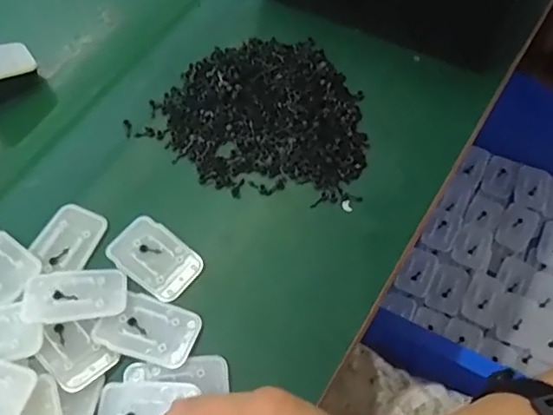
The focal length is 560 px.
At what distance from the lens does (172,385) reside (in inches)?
14.45

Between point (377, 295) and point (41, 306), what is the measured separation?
238mm

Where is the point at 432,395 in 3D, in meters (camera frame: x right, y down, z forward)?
(0.138, 0.165, 0.489)

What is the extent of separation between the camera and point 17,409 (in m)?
0.35

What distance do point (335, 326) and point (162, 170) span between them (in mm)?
188

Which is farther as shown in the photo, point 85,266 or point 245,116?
point 245,116

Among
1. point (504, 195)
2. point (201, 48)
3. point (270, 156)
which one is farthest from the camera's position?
point (504, 195)

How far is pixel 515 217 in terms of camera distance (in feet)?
2.53

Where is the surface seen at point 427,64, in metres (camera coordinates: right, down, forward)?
(0.140, -0.132, 0.514)

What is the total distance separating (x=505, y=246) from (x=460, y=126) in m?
0.33

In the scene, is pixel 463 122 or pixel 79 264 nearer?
pixel 79 264

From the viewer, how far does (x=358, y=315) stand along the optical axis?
0.41m

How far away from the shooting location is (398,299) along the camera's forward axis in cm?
71.1

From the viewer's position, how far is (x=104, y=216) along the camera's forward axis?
438 mm

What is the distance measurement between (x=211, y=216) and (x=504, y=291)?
1.490ft

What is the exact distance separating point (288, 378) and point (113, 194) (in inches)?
7.89

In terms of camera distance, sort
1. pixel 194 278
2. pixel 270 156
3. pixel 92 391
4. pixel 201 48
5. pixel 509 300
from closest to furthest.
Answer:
pixel 92 391 < pixel 194 278 < pixel 270 156 < pixel 201 48 < pixel 509 300

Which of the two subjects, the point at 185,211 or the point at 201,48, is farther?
the point at 201,48

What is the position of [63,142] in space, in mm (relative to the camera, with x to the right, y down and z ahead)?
(-184, -56, 482)

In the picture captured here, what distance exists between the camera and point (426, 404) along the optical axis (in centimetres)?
47.8

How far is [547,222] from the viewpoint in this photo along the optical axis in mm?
767

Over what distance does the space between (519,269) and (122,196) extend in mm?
538

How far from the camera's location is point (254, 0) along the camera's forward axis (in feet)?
1.81
